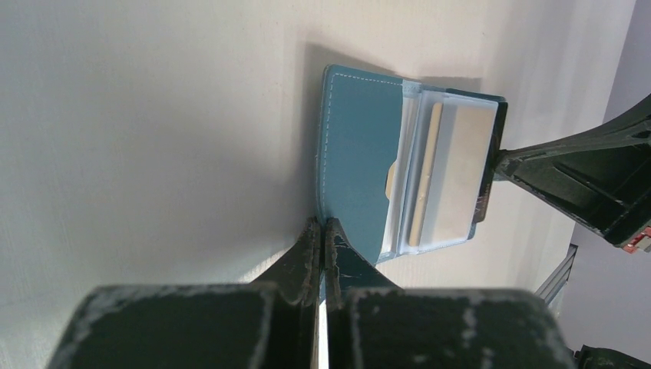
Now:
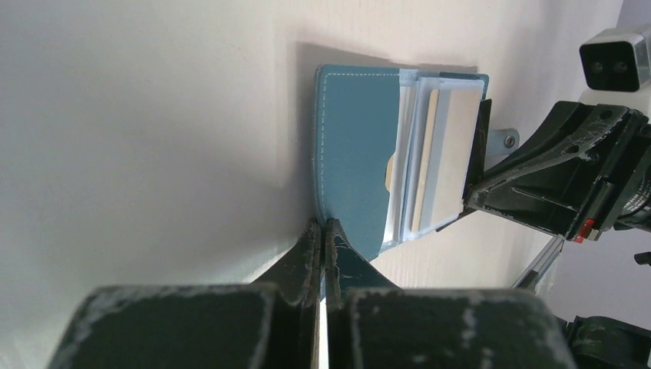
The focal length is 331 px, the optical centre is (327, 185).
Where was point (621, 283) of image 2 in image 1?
[632, 319]
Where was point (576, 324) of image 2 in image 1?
[584, 354]
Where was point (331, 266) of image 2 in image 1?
on the gripper
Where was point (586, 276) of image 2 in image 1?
[594, 310]
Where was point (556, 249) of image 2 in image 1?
[562, 280]
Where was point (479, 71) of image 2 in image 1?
[483, 90]
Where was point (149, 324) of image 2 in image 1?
on the gripper
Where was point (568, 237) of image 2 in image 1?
moved
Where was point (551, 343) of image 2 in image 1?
on the gripper
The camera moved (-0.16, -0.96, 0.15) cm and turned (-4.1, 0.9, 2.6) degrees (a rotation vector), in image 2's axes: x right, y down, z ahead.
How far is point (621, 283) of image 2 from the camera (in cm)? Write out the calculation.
In image 1: (632, 319)
Lens distortion: small
Corrected for the turn = (632, 319) rotated by (4.1, -0.9, -2.6) degrees = (620, 277)
Disparity in y = 277 − 283 = -6 px, too small to triangulate
Depth by eye ≈ 63.3 cm
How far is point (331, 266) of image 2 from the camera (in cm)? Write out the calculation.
In image 1: it moves with the camera, so can't triangulate
Depth by eye ≈ 9.2 cm
